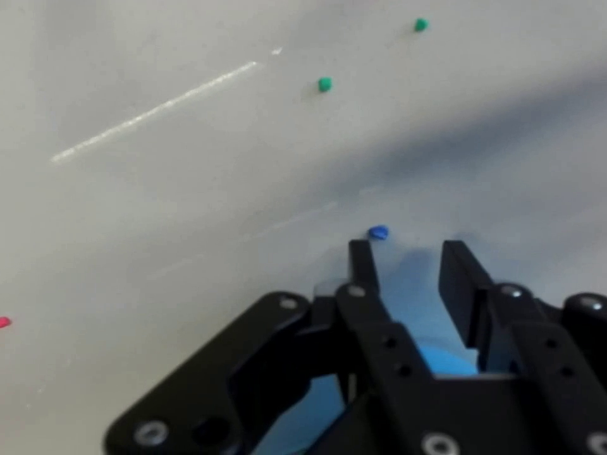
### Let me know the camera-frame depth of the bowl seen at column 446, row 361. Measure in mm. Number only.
210

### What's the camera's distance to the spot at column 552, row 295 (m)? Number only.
0.198

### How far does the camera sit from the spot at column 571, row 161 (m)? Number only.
0.167

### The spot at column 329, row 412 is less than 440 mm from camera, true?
Yes

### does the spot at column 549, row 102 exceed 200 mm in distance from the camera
No

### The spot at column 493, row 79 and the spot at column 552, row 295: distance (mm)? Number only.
102

